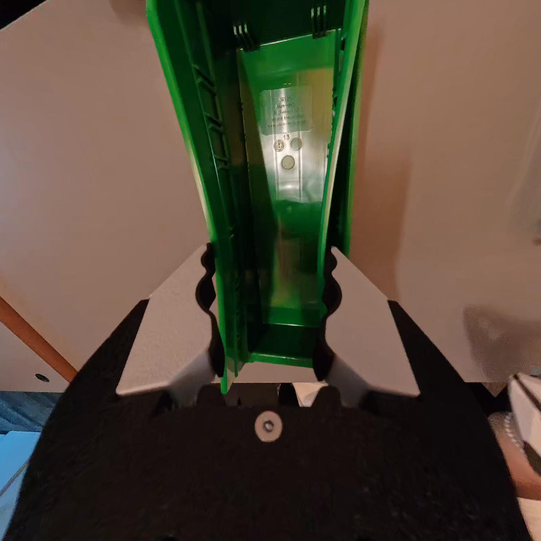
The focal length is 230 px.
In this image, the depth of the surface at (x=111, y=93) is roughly 241 millimeters.
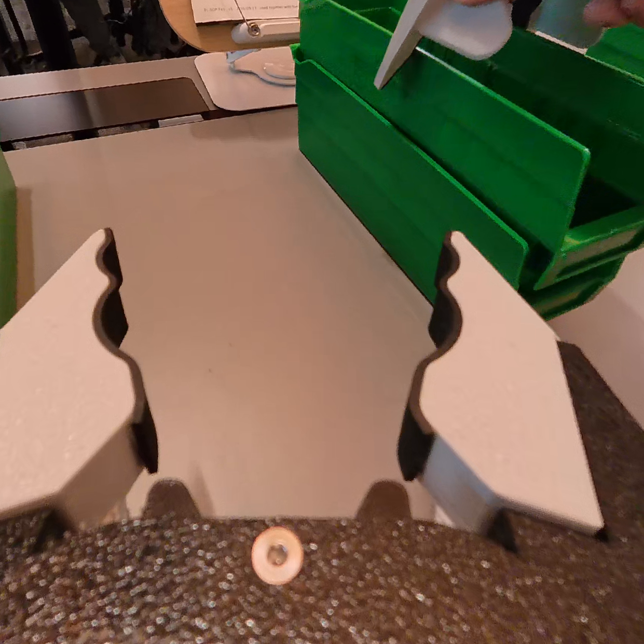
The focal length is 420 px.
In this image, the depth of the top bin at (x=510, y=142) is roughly 209 millimeters.
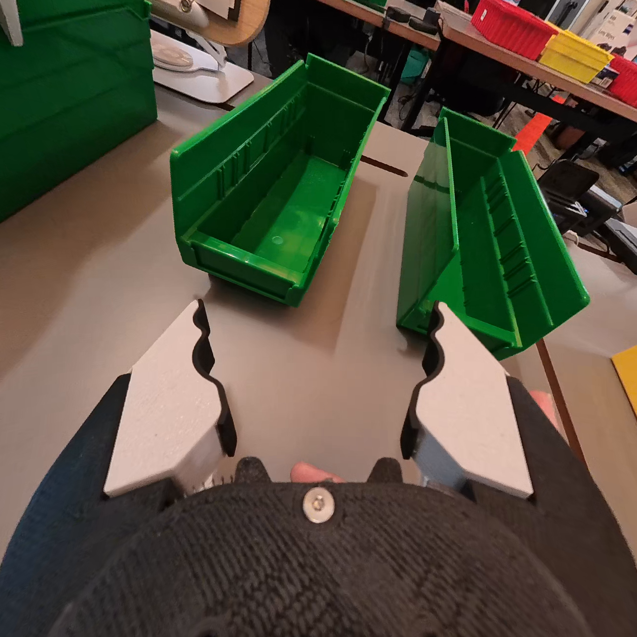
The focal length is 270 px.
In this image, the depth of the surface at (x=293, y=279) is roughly 195 millimeters.
